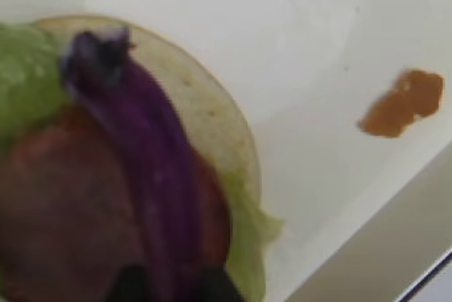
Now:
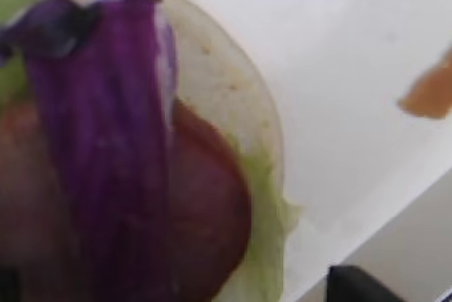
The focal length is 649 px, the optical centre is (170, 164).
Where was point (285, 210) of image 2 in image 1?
[262, 220]
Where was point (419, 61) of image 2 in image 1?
[373, 88]
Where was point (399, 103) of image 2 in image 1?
[358, 124]
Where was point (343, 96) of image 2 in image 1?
[308, 120]
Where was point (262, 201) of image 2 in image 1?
[239, 211]
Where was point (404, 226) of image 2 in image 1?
[370, 233]
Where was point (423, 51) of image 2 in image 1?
[375, 79]
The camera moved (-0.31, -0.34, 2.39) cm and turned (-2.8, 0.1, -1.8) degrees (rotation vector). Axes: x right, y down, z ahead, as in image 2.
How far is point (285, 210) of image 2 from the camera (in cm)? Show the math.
Match in image 1: (262, 220)
Lens distortion: small
With the camera's turn undone = (262, 220) rotated by (2.8, -0.1, 1.8) degrees = (259, 191)
Parallax in x = 259 − 285 = -26 px
Pixels from centre = 259 − 170 = 89 px
Depth = (focal length × move right − pixels from centre × move ahead) / parallax = (649 × (-0.31) − 89 × 2.39) / (-26) = (-201.19 − 212.71) / (-26) = -413.9 / (-26) = 15.9 cm
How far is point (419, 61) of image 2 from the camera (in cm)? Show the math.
Match in image 1: (373, 88)
Lens distortion: small
With the camera's turn undone = (373, 88) rotated by (2.8, -0.1, 1.8) degrees = (376, 62)
Parallax in x = 376 − 419 = -43 px
Pixels from centre = 376 − 170 = 206 px
Depth = (focal length × move right − pixels from centre × move ahead) / parallax = (649 × (-0.31) − 206 × 2.39) / (-43) = (-201.19 − 492.34) / (-43) = -693.53 / (-43) = 16.1 cm
